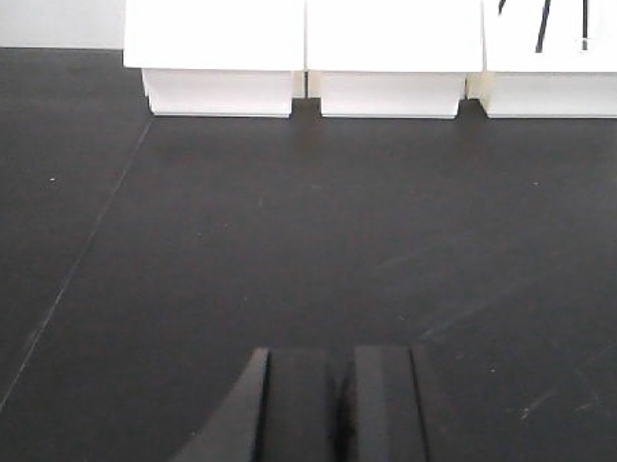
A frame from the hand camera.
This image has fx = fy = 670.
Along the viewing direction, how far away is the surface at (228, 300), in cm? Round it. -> ~39 cm.
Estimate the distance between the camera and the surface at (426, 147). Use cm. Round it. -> ~57 cm.
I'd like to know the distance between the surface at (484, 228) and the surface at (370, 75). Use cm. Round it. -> ~21 cm.
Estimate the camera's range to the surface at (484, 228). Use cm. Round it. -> ~46 cm.
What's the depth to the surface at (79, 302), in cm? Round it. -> ~38 cm.
